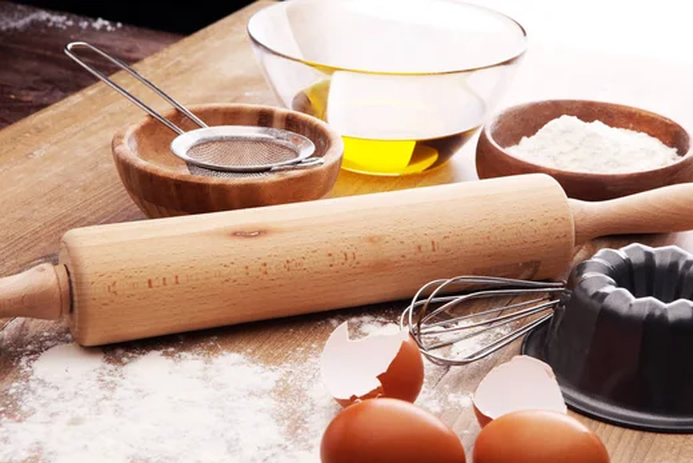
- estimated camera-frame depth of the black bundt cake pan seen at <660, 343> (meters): 0.75
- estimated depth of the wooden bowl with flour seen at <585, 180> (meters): 0.93
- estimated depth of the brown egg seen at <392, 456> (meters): 0.67
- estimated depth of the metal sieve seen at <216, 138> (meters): 0.94
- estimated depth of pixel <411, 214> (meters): 0.85
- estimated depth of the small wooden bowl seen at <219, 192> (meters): 0.87
